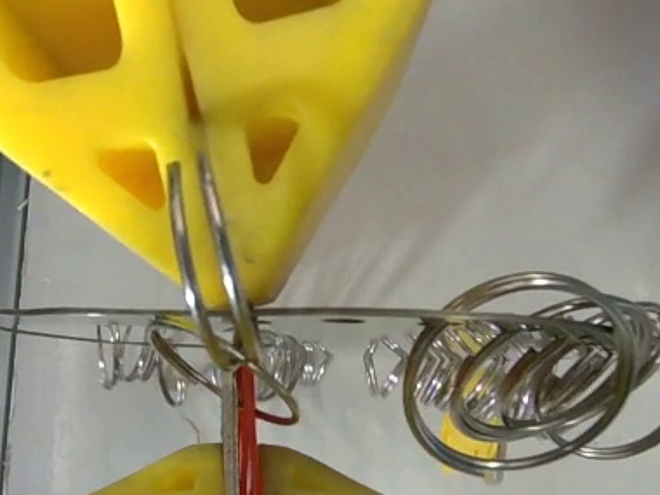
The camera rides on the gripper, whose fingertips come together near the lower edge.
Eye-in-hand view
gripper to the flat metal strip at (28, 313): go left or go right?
left
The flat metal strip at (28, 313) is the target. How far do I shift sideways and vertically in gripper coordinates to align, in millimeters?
79 mm left / 67 mm down
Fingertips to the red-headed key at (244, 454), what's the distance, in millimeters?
roughly 19 mm
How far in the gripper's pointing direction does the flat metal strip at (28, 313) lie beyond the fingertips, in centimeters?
roughly 14.7 cm
